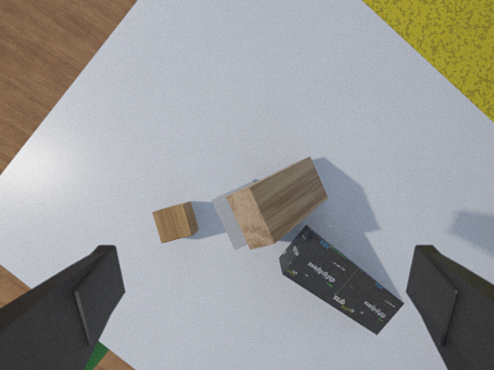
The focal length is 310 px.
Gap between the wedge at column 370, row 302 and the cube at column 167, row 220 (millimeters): 84 mm
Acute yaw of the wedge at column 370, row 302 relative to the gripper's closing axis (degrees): 39°
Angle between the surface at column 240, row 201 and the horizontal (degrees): 37°
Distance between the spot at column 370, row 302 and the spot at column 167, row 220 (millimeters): 208 mm
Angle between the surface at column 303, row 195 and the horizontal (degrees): 53°
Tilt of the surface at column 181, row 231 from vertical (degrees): 90°
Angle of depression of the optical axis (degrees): 86°
